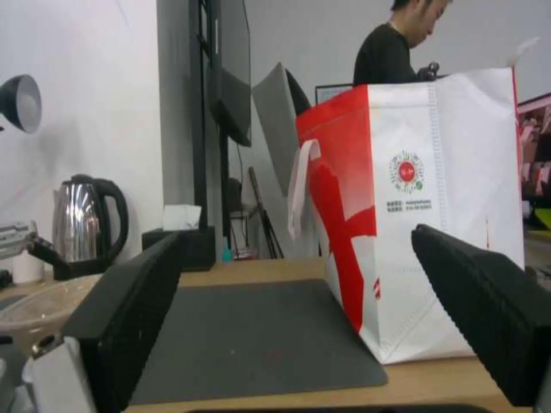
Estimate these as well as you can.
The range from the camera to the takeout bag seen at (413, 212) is 345 mm.
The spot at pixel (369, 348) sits 366 mm from the camera.
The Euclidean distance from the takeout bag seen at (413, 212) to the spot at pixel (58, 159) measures 1059 mm.
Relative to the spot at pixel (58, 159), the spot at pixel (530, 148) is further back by 228 mm.
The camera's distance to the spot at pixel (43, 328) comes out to 322 mm.
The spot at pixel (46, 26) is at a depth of 882 mm.
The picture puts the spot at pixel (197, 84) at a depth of 962 mm.
